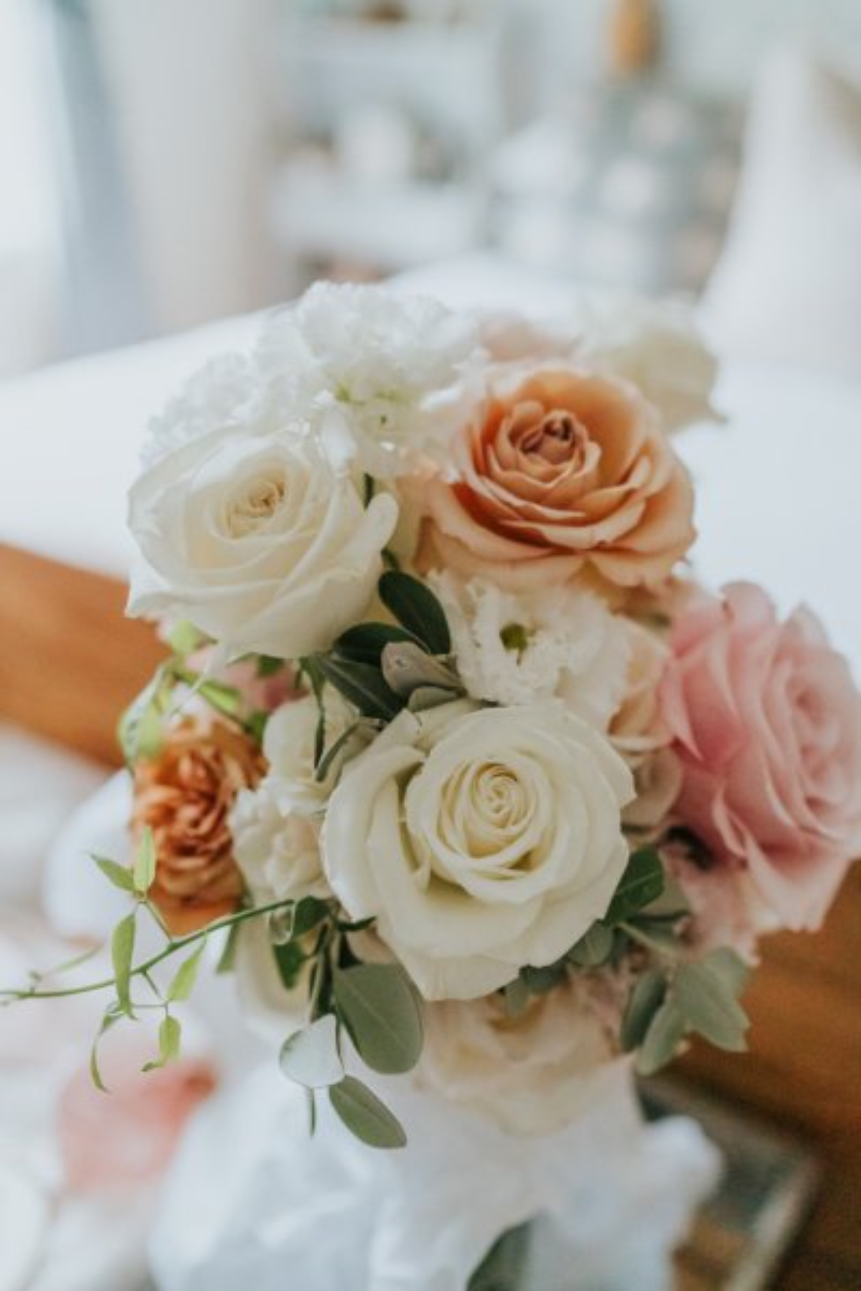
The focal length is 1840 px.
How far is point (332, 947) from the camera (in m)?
0.528
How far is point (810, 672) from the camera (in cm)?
54.7
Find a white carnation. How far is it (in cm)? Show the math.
Position in the image: (371, 371)
Opposite edges: (274, 317), (453, 418)
Span in pixels = sqrt((453 - 274)^2 + (418 - 317)^2) = 206 px
Actual span ≈ 5.7 cm
Distance from the camera = focal length * actual span / span in pixels = 1840 * 5.7 / 206 = 50.9 cm
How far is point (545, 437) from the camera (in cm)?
53.8
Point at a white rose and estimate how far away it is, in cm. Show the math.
Position in the image: (478, 840)
Opposite edges: (347, 909), (625, 767)
Span in pixels = sqrt((625 - 347)^2 + (909 - 767)^2) = 312 px
Actual span ≈ 8.1 cm
Distance from the camera = focal length * actual span / span in pixels = 1840 * 8.1 / 312 = 47.8 cm
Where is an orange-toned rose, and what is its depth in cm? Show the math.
Position in the image: (560, 489)
Opposite edges: (422, 506), (685, 472)
Span in pixels = sqrt((685 - 422)^2 + (506 - 472)^2) = 265 px
Actual span ≈ 7.6 cm
Distance from the camera = focal length * actual span / span in pixels = 1840 * 7.6 / 265 = 52.8 cm
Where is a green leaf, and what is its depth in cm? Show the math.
Position in the image: (382, 1016)
Opposite edges: (358, 965), (405, 1070)
Span in pixels = sqrt((405 - 358)^2 + (1070 - 965)^2) = 115 px
Actual span ≈ 3.2 cm
Distance from the camera = focal length * actual span / span in pixels = 1840 * 3.2 / 115 = 51.2 cm
